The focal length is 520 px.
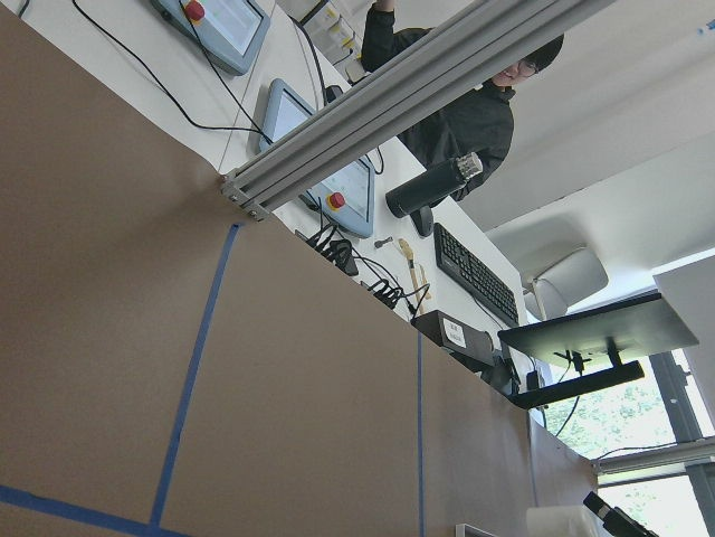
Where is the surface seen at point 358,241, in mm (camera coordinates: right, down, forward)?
(0, -62, 1057)

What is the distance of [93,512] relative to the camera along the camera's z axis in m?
0.395

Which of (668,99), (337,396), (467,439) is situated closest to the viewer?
(337,396)

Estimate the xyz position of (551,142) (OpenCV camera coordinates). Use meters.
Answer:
(0.918, -0.611, 2.467)

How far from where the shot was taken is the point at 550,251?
2.594m

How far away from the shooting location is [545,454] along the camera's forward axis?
3.723 feet

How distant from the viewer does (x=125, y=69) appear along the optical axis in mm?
732

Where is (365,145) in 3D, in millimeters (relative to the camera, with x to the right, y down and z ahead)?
(9, -137, 566)

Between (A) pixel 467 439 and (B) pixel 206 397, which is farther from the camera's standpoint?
(A) pixel 467 439

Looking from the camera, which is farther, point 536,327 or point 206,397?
point 536,327

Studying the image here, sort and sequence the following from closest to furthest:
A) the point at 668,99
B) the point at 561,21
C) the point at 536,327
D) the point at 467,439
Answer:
the point at 561,21 → the point at 467,439 → the point at 536,327 → the point at 668,99

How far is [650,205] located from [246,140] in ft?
6.784

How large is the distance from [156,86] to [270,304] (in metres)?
0.391

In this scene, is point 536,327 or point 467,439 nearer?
point 467,439

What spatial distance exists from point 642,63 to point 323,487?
2304 millimetres

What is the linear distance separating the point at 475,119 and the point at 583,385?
0.949 m

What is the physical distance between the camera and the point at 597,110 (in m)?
2.363

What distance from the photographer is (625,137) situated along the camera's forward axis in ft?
7.307

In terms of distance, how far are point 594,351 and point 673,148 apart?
1.308m

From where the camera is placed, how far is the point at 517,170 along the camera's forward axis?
2530 mm

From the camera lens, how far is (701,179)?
2.182m

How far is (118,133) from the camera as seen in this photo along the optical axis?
0.548 metres

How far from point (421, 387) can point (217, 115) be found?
1.822 ft
